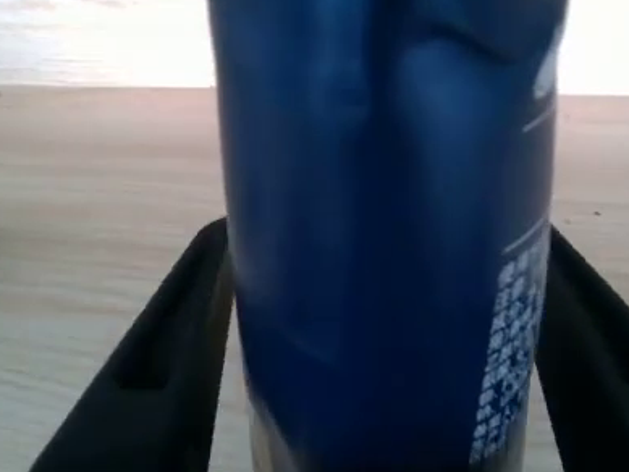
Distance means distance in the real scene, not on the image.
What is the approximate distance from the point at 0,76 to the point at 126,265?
365mm

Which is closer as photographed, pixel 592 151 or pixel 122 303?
pixel 122 303

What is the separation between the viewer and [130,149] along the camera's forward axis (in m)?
0.371

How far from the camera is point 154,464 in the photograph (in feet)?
0.218

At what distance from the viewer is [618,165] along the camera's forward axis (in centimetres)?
28.8

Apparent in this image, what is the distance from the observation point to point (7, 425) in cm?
18.4

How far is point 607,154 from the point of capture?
0.299 meters

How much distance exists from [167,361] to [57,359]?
0.488 ft

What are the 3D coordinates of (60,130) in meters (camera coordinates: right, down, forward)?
(-0.194, -0.081, 0.415)

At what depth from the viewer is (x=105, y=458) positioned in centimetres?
6.8

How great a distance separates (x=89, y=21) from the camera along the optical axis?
0.452 m

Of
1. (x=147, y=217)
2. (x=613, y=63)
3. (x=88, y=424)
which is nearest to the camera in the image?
(x=88, y=424)

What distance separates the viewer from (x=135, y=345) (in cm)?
8.6

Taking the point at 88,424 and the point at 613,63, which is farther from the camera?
the point at 613,63

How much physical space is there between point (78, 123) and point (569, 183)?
35.5 centimetres

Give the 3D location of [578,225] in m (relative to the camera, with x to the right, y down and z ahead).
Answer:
(0.126, -0.005, 0.248)

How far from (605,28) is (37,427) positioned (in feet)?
1.250

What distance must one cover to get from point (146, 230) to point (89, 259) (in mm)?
32

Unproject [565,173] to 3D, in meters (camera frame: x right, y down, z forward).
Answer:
(0.138, -0.034, 0.286)

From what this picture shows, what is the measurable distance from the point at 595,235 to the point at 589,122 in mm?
127

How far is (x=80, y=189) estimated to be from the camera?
1.081 ft

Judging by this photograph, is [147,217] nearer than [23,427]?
No

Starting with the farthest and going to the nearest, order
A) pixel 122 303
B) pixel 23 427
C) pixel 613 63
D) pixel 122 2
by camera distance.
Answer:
pixel 122 2
pixel 613 63
pixel 122 303
pixel 23 427
